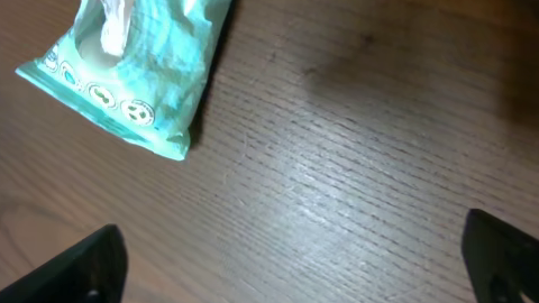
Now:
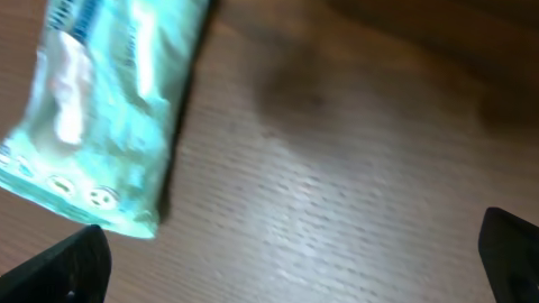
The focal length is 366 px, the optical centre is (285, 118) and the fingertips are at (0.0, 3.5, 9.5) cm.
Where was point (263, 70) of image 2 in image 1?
[312, 1]
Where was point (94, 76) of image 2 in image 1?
out of view
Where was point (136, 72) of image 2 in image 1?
out of view
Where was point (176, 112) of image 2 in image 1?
[218, 38]
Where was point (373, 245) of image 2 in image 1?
[401, 195]
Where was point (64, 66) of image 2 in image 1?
out of view
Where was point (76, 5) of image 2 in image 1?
out of view
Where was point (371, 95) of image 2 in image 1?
[425, 39]
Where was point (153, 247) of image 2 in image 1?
[181, 169]
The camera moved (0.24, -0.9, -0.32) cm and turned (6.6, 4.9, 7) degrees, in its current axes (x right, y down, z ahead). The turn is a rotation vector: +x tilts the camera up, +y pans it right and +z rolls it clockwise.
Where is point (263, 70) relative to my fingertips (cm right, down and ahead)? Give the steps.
Match in image 1: (312, 1)
Lens distortion: small
Without the rotation = (312, 1) rotated by (-6.6, -4.9, -7) degrees = (269, 46)
Shift in y = 46 − 70 = -24 px
Pixels from centre = 46 − 118 = -72 px
Depth = (focal length × move down − pixels from centre × move ahead) ÷ shift = (366 × (-0.9) − (-72) × (-0.32)) ÷ (-24) = (-329.4 − 23.04) ÷ (-24) = -352.44 ÷ (-24) = 14.7 cm
Right of the camera = (x − centre x) × depth ÷ focal length = (263 − 285) × 14.7 ÷ 366 = -0.9 cm
Down from the camera = (y − centre y) × depth ÷ focal length = (70 − 118) × 14.7 ÷ 366 = -1.9 cm
Offset = (right, down, depth) − fingertips = (-0.9, -1.9, 14.7) − (0.0, 3.5, 9.5) = (-0.9, -5.4, 5.2) cm
Is that point where the fingertips would close? no
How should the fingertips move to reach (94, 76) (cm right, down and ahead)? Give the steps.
Match in image 1: out of view, so can't triangulate
Depth ≈ 12.3 cm
Right of the camera = (x − centre x) × depth ÷ focal length = (94 − 285) × 12.3 ÷ 366 = -6.4 cm
Down from the camera = (y − centre y) × depth ÷ focal length = (76 − 118) × 12.3 ÷ 366 = -1.4 cm
Offset = (right, down, depth) − fingertips = (-6.4, -1.4, 12.3) − (0.0, 3.5, 9.5) = (-6.4, -4.9, 2.8) cm
Is that point where the fingertips would close? no
